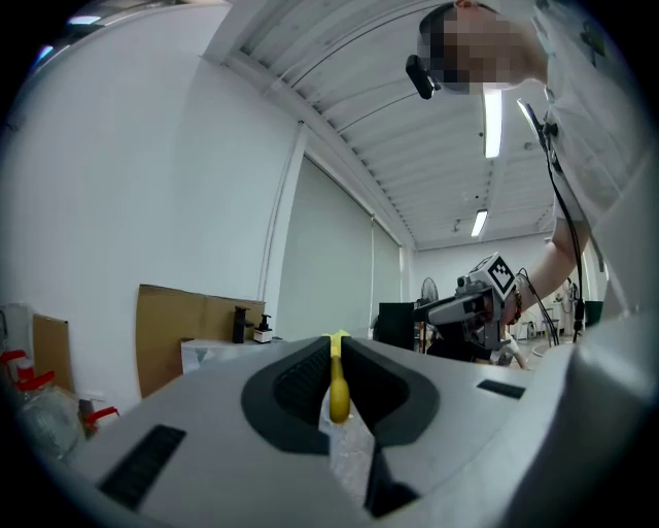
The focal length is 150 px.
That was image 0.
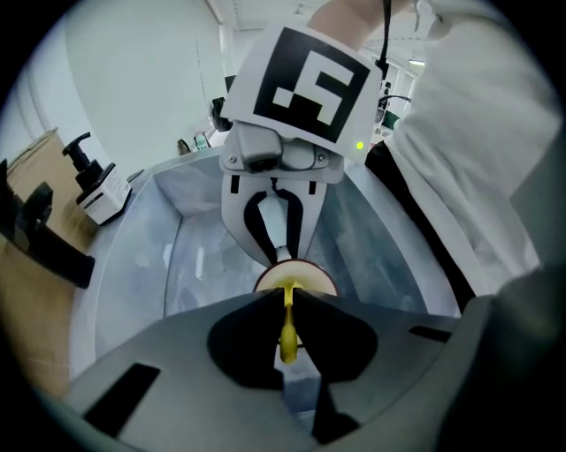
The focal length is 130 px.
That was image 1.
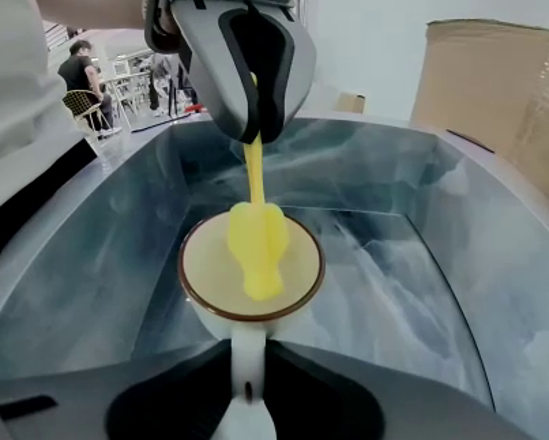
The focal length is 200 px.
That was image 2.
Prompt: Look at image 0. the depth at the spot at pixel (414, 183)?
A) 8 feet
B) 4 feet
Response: A) 8 feet

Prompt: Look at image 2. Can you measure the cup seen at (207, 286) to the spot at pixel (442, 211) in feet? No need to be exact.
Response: 1 foot

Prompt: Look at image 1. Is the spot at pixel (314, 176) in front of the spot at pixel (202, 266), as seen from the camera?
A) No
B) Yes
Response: B) Yes

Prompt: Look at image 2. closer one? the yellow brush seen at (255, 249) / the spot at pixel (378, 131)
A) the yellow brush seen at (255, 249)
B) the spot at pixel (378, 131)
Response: A) the yellow brush seen at (255, 249)

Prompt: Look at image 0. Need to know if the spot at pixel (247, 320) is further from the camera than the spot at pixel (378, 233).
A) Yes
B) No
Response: B) No

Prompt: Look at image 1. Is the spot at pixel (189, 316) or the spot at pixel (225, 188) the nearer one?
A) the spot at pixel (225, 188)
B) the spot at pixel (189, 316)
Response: B) the spot at pixel (189, 316)

